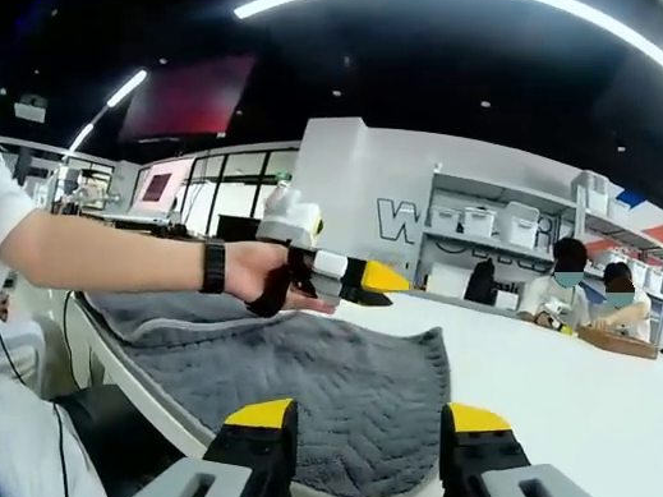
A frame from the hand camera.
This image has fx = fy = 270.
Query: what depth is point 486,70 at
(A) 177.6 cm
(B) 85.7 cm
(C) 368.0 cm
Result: (A) 177.6 cm
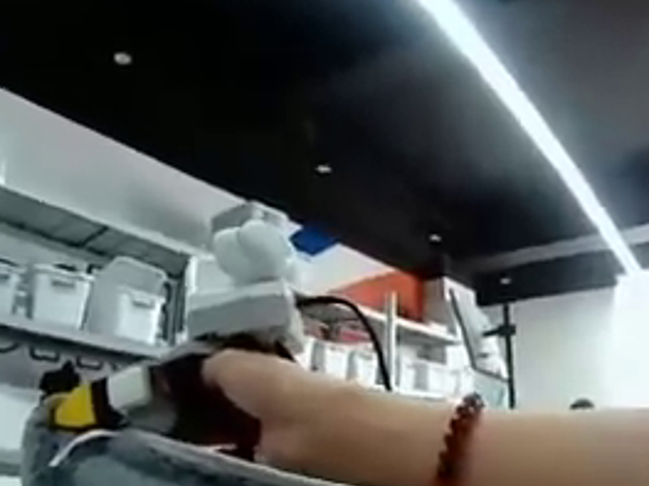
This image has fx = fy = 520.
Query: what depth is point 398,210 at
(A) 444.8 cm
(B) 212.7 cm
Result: (A) 444.8 cm
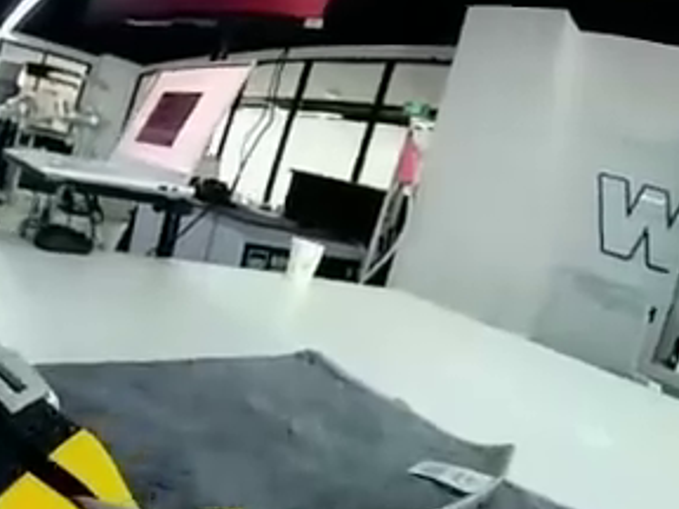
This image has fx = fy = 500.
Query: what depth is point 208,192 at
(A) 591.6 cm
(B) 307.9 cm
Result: (B) 307.9 cm
